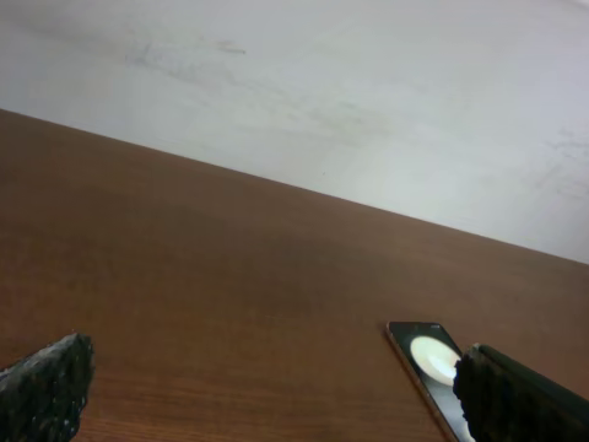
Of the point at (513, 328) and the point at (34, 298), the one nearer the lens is the point at (34, 298).
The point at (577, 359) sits 47 centimeters from the camera.
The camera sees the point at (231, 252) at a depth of 44 centimeters.
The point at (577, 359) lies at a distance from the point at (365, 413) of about 32 centimeters.
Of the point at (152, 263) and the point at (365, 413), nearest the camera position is the point at (365, 413).
